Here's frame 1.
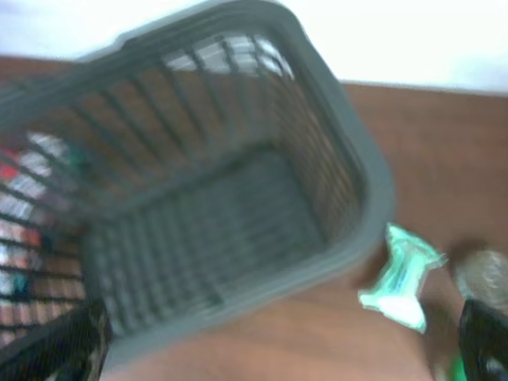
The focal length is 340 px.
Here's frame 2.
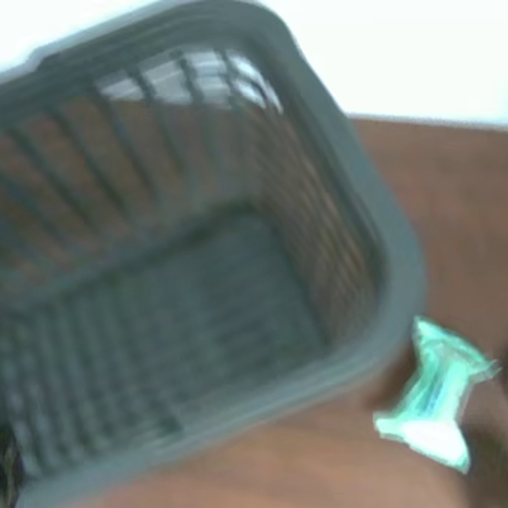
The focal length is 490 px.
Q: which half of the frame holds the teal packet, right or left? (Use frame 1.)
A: Right
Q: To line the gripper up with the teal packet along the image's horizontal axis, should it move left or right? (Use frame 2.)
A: Right
